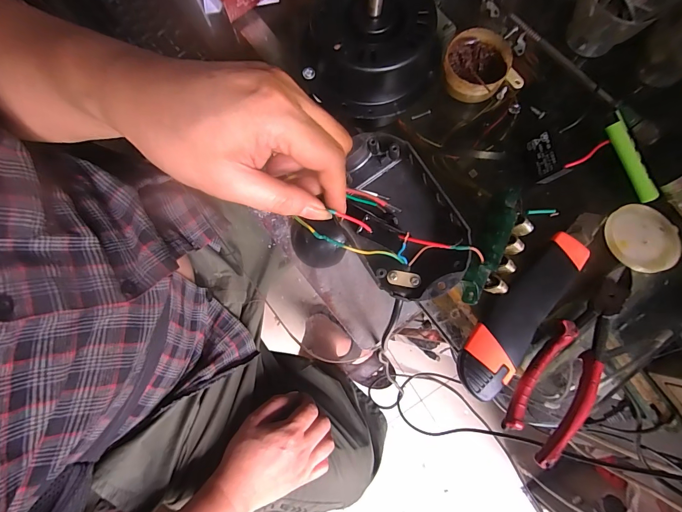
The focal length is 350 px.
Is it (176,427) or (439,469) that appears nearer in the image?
(176,427)

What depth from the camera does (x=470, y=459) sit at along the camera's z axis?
1045 millimetres

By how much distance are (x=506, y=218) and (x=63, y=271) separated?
33.3 centimetres

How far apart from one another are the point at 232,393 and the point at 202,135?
38.9 cm

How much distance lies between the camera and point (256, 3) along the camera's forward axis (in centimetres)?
33.3

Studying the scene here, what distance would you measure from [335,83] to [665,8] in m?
0.26

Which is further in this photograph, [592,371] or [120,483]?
[120,483]

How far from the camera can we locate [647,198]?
285 millimetres

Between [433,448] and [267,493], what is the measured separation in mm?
787

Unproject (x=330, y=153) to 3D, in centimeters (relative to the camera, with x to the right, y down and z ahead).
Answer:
(-0.6, -6.0, 20.6)

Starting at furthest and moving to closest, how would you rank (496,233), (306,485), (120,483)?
(306,485) > (120,483) > (496,233)

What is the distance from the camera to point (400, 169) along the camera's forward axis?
0.933ft

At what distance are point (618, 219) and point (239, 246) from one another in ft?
1.57

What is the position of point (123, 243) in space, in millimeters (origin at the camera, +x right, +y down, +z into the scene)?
(-207, -12, 335)

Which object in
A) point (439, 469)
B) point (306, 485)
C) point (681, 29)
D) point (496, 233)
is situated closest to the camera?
point (496, 233)

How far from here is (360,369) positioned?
1018mm

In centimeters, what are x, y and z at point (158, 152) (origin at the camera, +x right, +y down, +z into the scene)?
(-10.2, -5.8, 19.7)

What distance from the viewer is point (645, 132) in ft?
0.93

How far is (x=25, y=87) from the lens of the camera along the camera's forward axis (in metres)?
0.24

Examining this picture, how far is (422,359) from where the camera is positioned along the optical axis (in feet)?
3.55

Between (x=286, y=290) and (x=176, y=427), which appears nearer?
(x=176, y=427)

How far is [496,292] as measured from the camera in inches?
10.43

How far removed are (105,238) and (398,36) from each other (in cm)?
29.7
